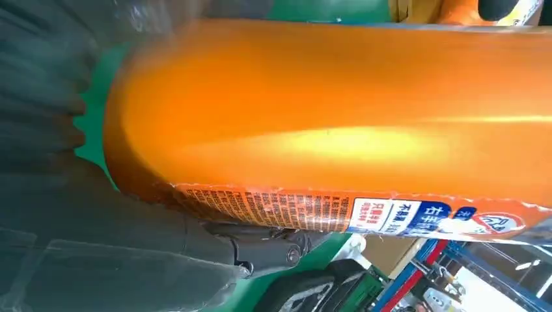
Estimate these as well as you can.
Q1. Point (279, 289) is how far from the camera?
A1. 53 cm

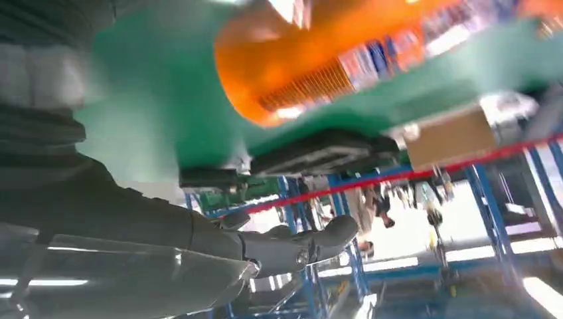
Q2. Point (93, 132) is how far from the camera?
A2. 35 cm

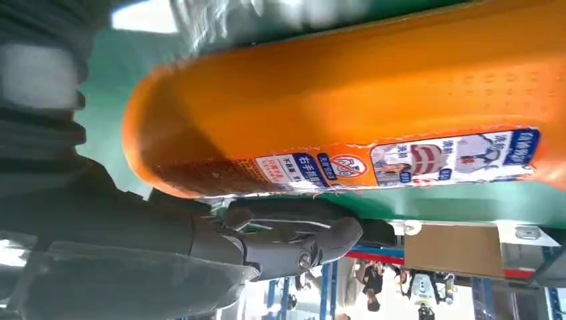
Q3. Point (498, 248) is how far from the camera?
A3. 70 cm

